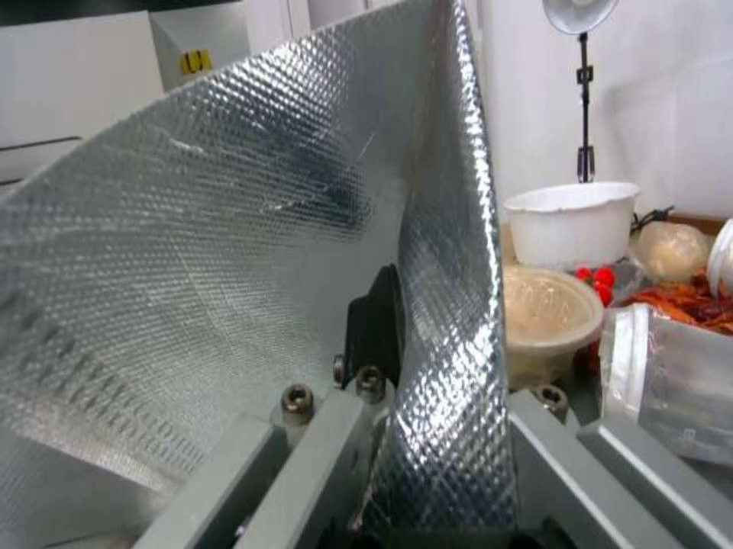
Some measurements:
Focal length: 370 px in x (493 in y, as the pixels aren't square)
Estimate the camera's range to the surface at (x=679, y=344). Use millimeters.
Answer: 255 millimeters
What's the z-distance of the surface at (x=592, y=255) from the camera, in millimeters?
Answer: 598 millimeters
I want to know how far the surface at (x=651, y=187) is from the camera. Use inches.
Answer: 32.2 inches
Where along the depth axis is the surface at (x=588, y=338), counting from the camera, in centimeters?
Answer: 31.0 centimeters
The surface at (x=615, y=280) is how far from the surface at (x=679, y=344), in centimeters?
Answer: 29.5 centimeters
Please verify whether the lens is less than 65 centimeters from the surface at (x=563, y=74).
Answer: no
